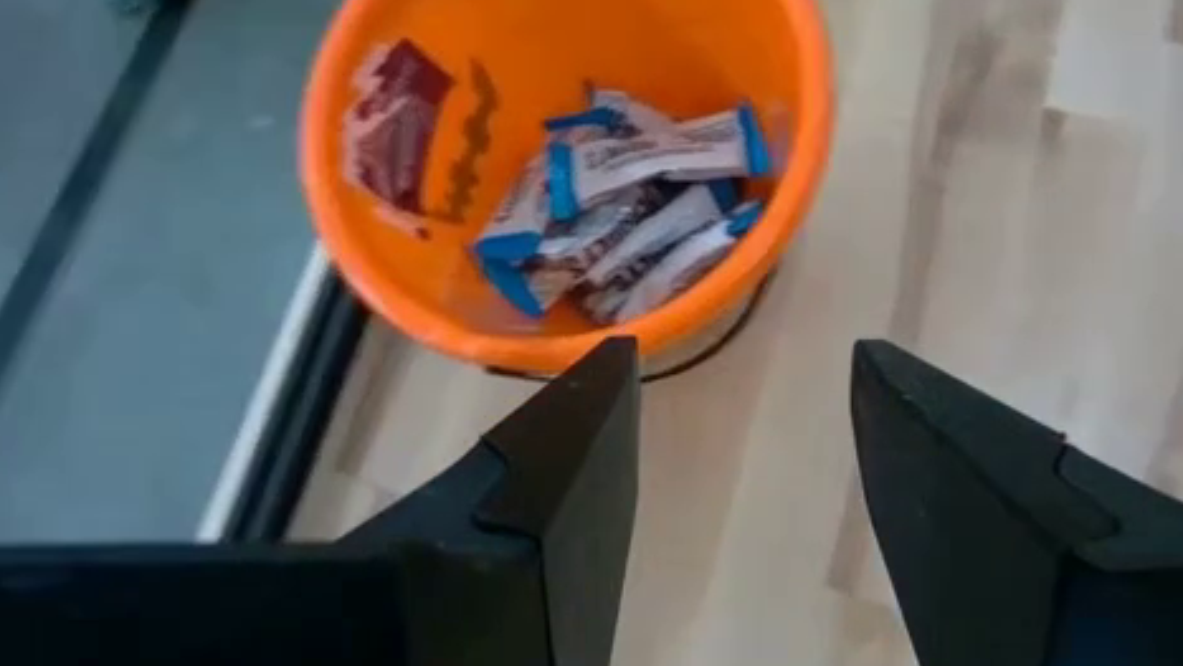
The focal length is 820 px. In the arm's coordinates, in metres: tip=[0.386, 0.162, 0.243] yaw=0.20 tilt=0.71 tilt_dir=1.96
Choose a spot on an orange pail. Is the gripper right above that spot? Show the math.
Orange pail: pixel (566, 122)
Going straight down, the gripper lands at: (796, 474)
Gap right in the picture ≈ -0.095 m
Gap up in the picture ≈ 0.151 m
Picture right, in the arm's axes = (cos(yaw), sin(yaw)) = (cos(0.20), sin(0.20)) = (0.980, 0.199)
Picture up, in the arm's axes = (-sin(yaw), cos(yaw)) = (-0.199, 0.980)
Move = gap right · picture right + gap up · picture up = -0.095 · (0.980, 0.199) + 0.151 · (-0.199, 0.980) = (-0.123, 0.129) m
Goal = tip + move = (0.386, 0.162) + (-0.123, 0.129) = (0.263, 0.291) m
Distance to move = √((-0.123)² + 0.129²) = 0.178 m
Lined up (within 0.02 m)? 0.178 ≥ 0.02, so no
